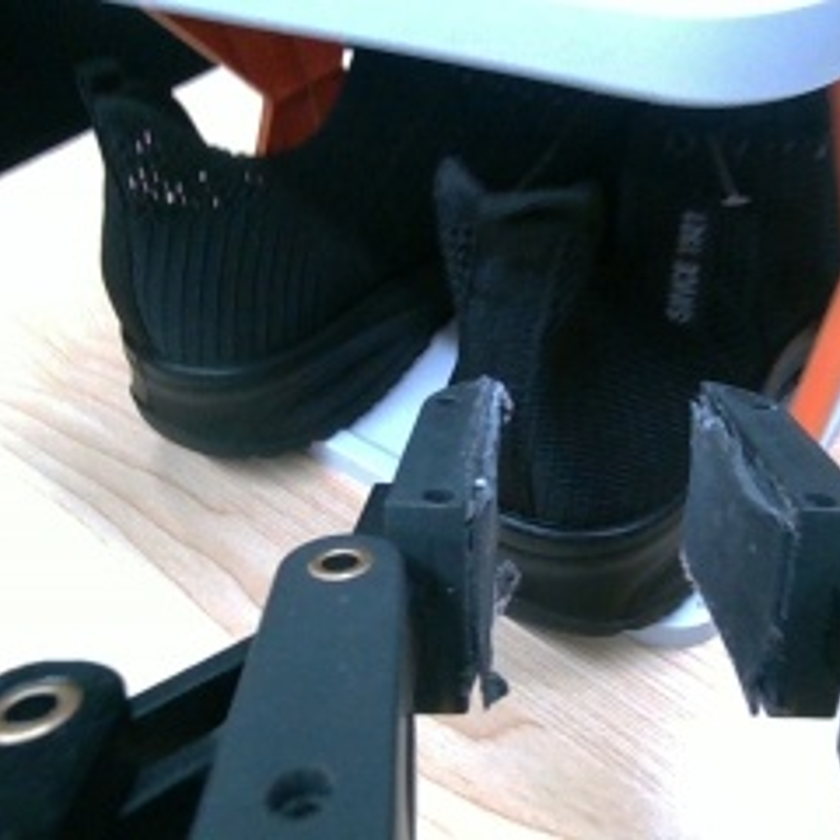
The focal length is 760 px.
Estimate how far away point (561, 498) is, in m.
0.18
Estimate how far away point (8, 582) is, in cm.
25.6
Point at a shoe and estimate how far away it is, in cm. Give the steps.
Pixel: (645, 292)
Endpoints: (630, 126), (674, 607)
Size in pixels = √((674 − 630)² + (607 − 126)²) = 483 px
True size ≈ 13.7 cm
Depth = focal length × true size ÷ size in pixels = 760 × 13.7 ÷ 483 = 21.6 cm
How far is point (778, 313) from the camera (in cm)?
22.0
